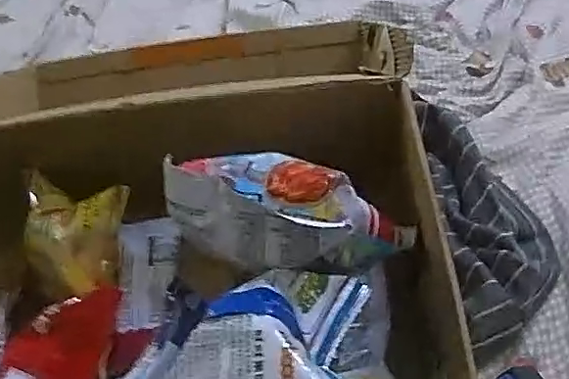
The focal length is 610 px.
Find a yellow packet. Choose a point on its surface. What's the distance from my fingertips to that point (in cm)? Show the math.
Where the fingertips would meet: pixel (244, 368), depth ≈ 12.9 cm
Yellow packet: pixel (73, 227), depth ≈ 33.8 cm
Ahead = object depth − fingertip depth = 33.8 − 12.9 = 20.9 cm
Right of the fingertips ≈ -9.6 cm
Down from the fingertips ≈ -2.2 cm
Distance = √(ahead² + right² + down²) = √(20.9² + (-9.6)² + (-2.2)²) = 23.1 cm
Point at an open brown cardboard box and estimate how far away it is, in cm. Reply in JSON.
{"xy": [446, 325], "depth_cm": 26.2}
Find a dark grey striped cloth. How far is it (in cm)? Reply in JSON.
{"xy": [490, 237], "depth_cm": 34.9}
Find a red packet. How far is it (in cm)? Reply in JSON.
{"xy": [54, 364], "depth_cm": 30.2}
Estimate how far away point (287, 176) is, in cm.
27.7
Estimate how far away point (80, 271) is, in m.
0.341
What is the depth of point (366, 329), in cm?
31.0
